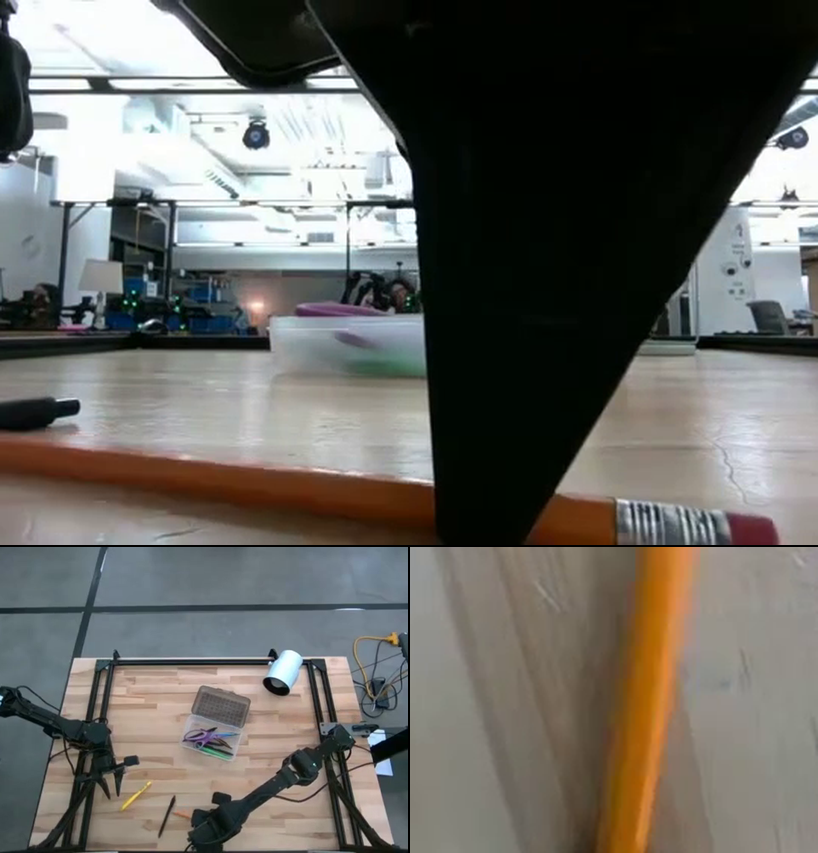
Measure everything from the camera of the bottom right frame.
Camera distance of the orange pencil at 646,661 (centimetres)? Use a full sentence. The camera sees the orange pencil at 646,661 at a depth of 8.3 cm.
The orange pencil at 646,661 is how far from the point at 443,706 (centimetres)? Use a full sentence. The actual distance between the point at 443,706 and the orange pencil at 646,661 is close to 2.6 cm.
Roughly how far is the point at 725,752 from the point at 451,624 in the actual scene (centimetres)? Use a full sentence. A string stretched from the point at 725,752 to the point at 451,624 would measure 3.8 cm.
